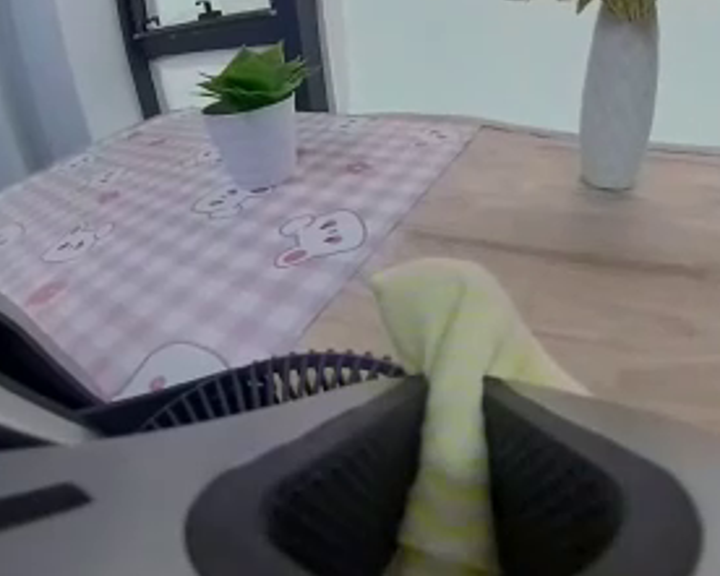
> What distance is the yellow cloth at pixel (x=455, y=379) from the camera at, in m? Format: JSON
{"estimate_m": 0.106}
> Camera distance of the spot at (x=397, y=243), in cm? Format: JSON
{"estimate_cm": 34.1}
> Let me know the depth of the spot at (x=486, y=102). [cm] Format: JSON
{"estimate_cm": 91.0}
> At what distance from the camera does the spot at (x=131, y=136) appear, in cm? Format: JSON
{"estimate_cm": 76.5}
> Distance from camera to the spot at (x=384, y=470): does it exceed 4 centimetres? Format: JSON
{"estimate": true}
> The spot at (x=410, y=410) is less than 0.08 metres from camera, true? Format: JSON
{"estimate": false}
